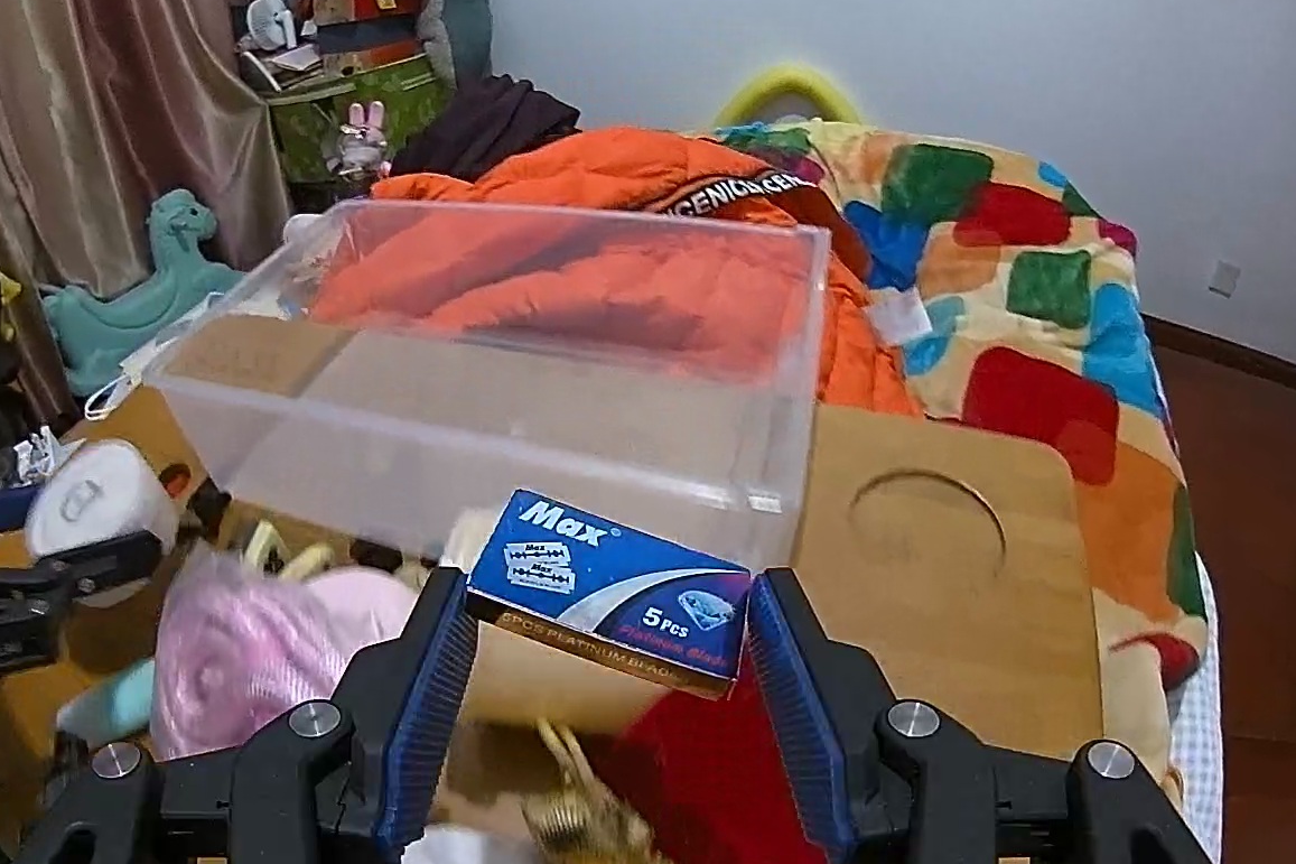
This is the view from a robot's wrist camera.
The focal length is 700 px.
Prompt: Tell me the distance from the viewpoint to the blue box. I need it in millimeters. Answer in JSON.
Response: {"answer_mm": 114}

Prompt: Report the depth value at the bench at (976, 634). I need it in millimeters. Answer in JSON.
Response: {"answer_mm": 218}

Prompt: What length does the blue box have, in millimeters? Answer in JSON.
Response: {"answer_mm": 48}

